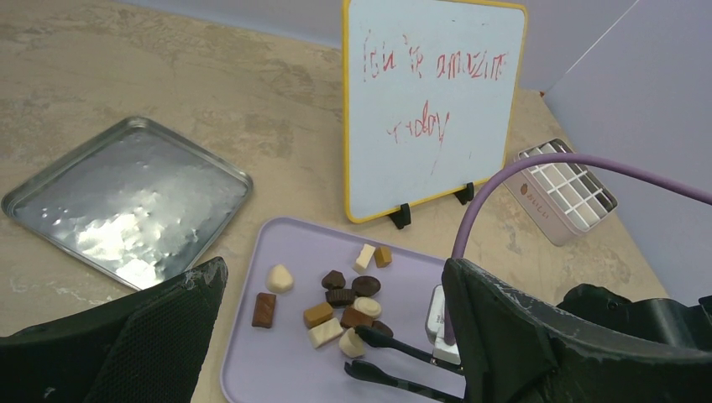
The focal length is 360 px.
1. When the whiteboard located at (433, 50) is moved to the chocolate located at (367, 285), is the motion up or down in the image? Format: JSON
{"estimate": "down"}
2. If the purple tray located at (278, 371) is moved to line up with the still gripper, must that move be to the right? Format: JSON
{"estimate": true}
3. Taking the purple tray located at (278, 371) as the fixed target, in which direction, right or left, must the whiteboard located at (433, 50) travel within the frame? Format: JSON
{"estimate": "left"}
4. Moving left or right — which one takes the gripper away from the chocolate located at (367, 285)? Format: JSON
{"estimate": "left"}
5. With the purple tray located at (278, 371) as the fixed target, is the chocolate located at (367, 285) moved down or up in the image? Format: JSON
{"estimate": "down"}
